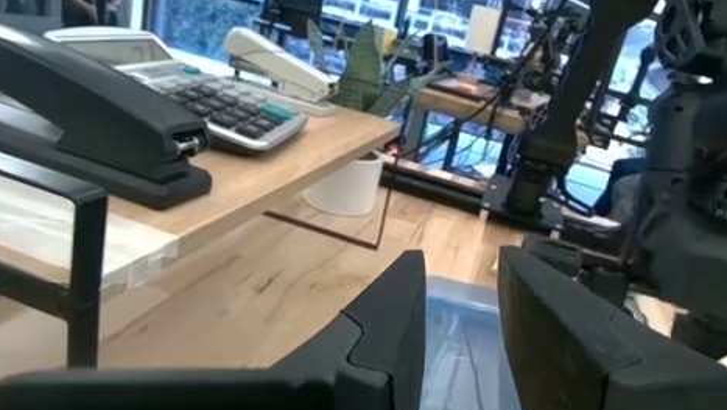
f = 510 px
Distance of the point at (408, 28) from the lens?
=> Approx. 3769 mm.
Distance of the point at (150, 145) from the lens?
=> Approx. 222 mm.
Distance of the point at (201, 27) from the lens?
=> Approx. 4135 mm.
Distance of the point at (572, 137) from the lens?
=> Approx. 664 mm.
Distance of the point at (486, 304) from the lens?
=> Approx. 476 mm.
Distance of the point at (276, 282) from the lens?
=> Approx. 469 mm.
